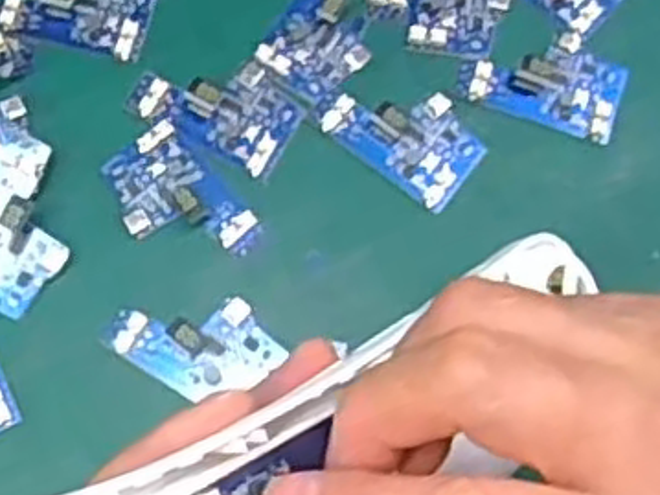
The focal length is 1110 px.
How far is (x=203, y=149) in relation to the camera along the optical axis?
0.40m

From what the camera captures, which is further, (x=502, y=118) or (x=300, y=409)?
(x=502, y=118)

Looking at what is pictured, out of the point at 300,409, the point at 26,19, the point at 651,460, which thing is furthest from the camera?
the point at 26,19

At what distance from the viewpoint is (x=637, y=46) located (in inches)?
16.61

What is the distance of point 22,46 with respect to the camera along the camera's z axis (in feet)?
1.32

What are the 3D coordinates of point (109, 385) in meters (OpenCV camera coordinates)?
(-0.075, 0.047, 0.377)

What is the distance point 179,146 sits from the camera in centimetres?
40.0

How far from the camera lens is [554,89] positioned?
41.4 centimetres

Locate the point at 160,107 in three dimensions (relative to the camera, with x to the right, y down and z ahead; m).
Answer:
(-0.062, -0.051, 0.402)

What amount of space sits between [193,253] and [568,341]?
7.37 inches

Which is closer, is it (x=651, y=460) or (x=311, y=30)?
(x=651, y=460)

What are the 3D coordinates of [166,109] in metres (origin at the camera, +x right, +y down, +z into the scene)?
(-0.060, -0.051, 0.402)

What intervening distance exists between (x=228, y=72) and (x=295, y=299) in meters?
0.09

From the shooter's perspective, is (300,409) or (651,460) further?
(300,409)

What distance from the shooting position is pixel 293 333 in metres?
0.39

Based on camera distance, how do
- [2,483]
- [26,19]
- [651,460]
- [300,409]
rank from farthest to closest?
[26,19] → [2,483] → [300,409] → [651,460]

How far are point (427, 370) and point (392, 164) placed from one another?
0.613 ft

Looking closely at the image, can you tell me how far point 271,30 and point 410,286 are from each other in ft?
0.36

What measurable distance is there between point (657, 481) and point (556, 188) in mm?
201

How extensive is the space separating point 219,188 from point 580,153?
0.13 meters

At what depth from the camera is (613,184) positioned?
1.346 ft

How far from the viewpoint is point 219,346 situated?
0.38 meters

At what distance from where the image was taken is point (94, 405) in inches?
14.80
